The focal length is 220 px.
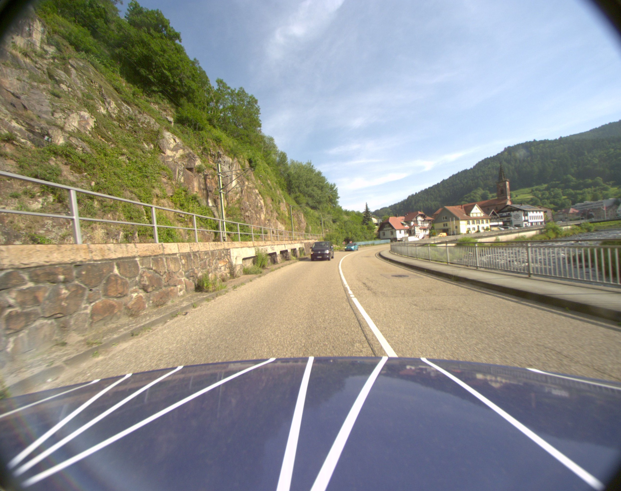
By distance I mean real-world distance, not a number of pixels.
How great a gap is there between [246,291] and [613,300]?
9850mm

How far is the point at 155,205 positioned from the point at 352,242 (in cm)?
4388

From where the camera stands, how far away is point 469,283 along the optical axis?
785 cm

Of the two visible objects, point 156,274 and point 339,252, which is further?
point 339,252

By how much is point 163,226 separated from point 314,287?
1256 centimetres

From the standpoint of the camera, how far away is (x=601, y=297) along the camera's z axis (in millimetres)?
5208

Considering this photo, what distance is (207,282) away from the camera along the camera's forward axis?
7.19 metres

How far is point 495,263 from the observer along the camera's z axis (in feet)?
28.1

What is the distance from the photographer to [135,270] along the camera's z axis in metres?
5.04

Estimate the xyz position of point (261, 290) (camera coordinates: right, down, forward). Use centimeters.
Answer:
(-193, 162, 830)

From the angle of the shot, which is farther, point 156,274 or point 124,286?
point 156,274

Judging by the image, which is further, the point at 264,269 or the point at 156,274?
the point at 264,269

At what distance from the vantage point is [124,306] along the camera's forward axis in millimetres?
4618

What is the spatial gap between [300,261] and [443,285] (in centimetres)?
1460

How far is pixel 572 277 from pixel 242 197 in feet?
98.8

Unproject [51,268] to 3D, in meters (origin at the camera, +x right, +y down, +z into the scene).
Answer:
(-4.05, 0.32, 3.40)

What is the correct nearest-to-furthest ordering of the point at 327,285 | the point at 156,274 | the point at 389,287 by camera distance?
the point at 156,274 → the point at 389,287 → the point at 327,285

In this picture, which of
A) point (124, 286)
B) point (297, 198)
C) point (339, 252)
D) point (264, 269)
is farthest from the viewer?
point (297, 198)

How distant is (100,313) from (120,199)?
40.0 feet

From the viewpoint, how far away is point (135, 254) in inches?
200

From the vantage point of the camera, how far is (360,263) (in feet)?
63.0

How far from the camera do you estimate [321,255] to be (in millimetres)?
22043

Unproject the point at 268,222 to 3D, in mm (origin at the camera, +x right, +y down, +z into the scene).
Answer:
(-7008, -4155, 35318)
